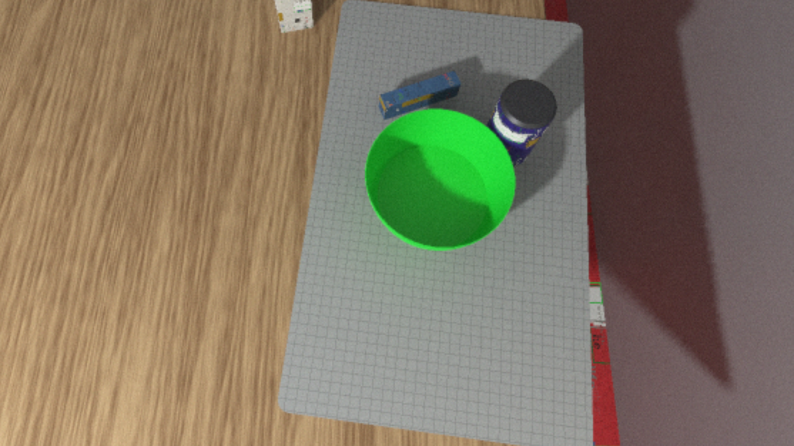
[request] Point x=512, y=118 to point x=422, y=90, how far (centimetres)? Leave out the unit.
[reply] 15.0
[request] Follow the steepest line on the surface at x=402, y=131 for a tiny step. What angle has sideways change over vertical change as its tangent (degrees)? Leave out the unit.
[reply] 14
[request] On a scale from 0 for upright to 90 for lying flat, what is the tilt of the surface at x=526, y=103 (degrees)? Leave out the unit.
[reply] 90
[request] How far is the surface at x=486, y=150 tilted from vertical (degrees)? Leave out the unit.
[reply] 14
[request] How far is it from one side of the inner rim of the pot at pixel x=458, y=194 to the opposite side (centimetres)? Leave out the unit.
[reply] 17.5
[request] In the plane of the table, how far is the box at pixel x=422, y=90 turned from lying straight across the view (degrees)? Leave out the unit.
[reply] 22
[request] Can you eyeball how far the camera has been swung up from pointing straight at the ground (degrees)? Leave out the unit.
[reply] 18
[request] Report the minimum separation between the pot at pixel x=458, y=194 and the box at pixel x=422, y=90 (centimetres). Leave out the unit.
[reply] 4.4
